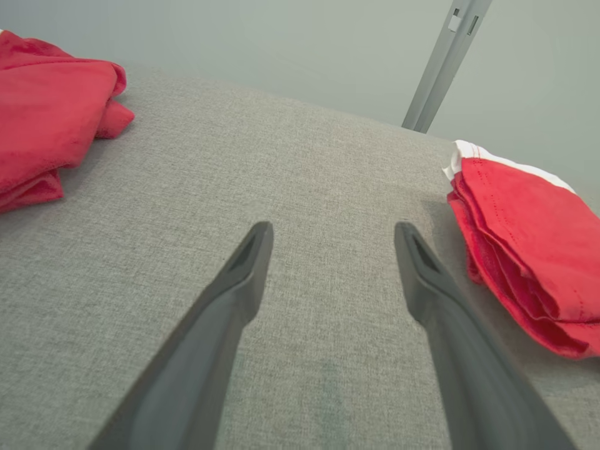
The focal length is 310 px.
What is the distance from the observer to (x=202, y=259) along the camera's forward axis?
0.18 meters

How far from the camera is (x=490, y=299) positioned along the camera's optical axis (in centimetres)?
19.2

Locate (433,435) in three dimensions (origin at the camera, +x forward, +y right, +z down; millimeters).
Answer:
(138, 62, 99)

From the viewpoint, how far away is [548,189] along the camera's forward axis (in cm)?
21.7

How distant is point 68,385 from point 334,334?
12.0 centimetres

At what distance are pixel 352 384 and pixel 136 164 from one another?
20.7 cm

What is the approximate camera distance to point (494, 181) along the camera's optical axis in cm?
20.4

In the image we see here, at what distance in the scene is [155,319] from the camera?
155 mm

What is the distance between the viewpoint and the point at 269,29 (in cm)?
60.7

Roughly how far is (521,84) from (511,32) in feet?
0.38

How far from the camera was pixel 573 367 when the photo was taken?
0.554 feet

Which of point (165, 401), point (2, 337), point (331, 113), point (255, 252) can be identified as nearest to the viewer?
point (165, 401)

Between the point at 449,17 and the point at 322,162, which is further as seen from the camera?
the point at 449,17

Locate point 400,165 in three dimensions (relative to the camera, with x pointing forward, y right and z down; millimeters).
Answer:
(298, 101, -59)

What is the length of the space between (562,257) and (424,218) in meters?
0.10

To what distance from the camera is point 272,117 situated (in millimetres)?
327

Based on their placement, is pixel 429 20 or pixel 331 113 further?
pixel 429 20

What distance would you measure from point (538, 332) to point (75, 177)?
29.2cm

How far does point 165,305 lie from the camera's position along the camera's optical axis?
16.0 cm

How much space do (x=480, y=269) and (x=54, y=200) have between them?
261 mm

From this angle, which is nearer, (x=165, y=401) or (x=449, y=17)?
(x=165, y=401)

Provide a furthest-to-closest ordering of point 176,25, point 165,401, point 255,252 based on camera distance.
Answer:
point 176,25, point 255,252, point 165,401

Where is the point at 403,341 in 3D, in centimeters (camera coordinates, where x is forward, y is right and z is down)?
(16.6, 5.7, 6.4)
